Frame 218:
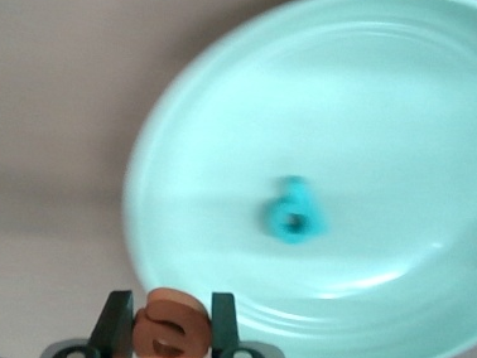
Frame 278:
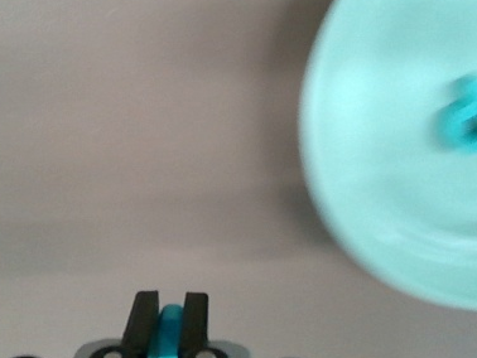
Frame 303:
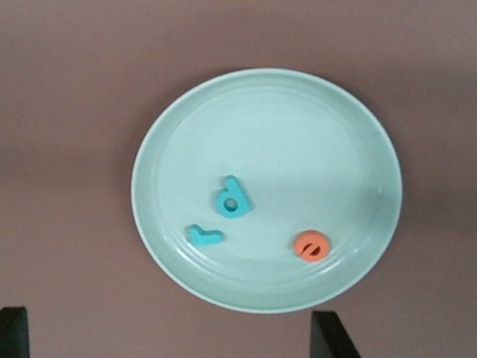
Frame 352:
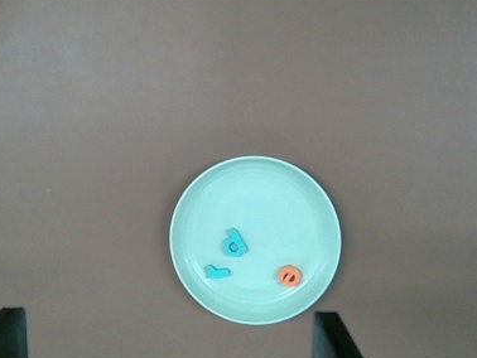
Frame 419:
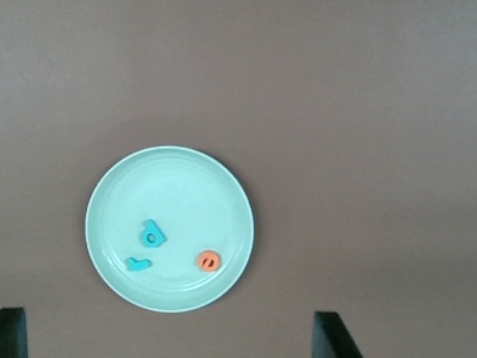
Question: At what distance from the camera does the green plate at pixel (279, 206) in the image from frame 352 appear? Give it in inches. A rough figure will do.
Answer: It's 23 inches away.

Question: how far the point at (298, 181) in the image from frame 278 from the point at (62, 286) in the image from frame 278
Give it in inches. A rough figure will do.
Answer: Straight line: 5 inches.

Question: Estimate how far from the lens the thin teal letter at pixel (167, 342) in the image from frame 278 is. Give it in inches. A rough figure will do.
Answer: The thin teal letter at pixel (167, 342) in the image from frame 278 sits about 6 inches away.

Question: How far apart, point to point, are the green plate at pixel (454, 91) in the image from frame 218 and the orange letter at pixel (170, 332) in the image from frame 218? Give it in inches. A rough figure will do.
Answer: I'd say 6 inches.

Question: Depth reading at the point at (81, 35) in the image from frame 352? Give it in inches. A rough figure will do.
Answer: Looks like 23 inches.

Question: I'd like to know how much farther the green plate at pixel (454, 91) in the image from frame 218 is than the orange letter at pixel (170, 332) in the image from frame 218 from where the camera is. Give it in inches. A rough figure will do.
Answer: 2 inches farther.

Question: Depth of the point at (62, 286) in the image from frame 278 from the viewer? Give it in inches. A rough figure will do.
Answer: It's 10 inches away.

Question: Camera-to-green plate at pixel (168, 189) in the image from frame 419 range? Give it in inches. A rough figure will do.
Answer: Around 23 inches.

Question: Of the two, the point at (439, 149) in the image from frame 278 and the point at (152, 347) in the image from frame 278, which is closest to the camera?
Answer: The nearer one is the point at (152, 347) in the image from frame 278.

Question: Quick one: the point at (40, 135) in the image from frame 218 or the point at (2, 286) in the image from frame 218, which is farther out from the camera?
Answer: The point at (2, 286) in the image from frame 218 is farther.

